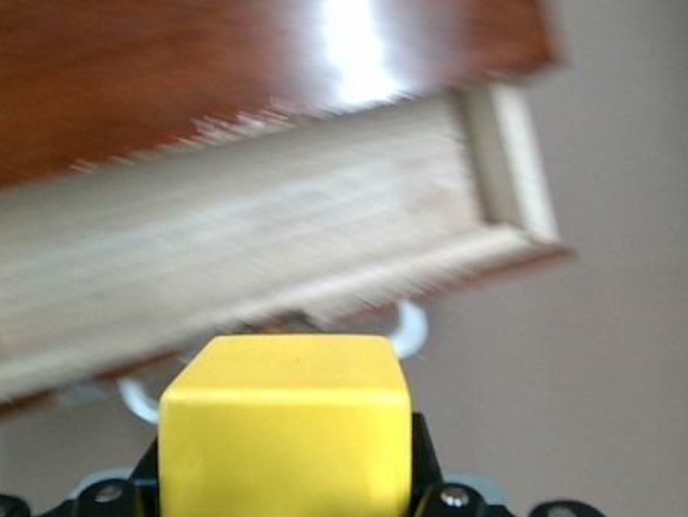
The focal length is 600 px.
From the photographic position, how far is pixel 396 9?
269 mm

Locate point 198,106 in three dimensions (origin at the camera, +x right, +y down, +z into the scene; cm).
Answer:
(-6.5, -6.7, 25.9)

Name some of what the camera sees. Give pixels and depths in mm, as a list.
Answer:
- block (282, 448): 120 mm

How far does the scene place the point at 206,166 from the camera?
0.344 metres

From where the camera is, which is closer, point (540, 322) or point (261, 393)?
point (261, 393)

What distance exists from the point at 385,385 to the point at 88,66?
0.678 feet

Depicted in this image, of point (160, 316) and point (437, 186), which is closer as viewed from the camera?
point (160, 316)

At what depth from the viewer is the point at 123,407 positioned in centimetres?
46.8

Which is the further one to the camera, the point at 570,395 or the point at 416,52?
the point at 570,395

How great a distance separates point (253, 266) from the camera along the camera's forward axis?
1.152 feet

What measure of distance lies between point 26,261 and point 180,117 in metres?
0.144

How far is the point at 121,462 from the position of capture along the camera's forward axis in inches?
18.47

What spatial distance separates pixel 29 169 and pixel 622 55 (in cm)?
48.8

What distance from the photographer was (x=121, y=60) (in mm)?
254

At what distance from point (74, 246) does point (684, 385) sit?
51.5 cm

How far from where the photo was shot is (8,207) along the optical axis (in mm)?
328

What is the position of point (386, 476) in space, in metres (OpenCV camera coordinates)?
(0.009, 0.044, 0.121)

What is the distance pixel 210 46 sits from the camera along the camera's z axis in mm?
259
